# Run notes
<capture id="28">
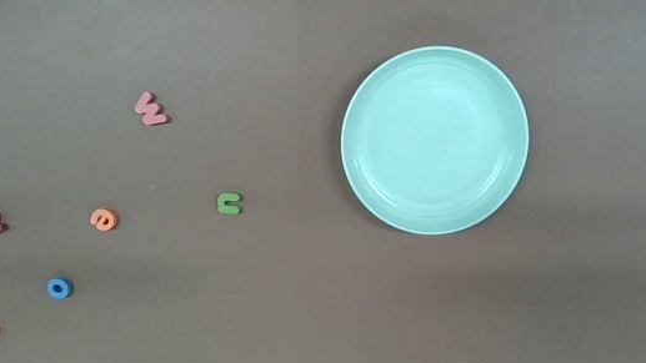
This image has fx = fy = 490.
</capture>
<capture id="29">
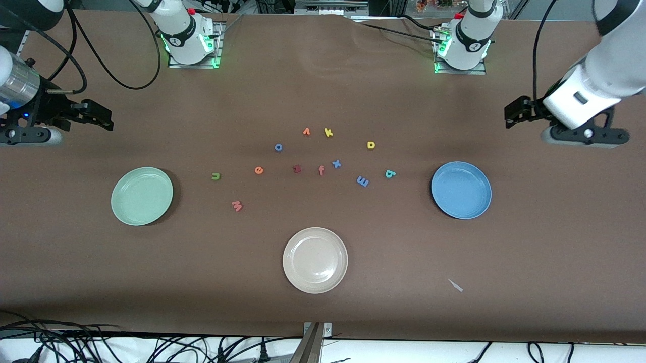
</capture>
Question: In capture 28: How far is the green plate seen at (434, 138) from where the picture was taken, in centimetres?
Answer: It's 52.6 cm away.

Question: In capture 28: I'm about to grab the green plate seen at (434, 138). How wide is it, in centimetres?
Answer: Just about 19.9 cm.

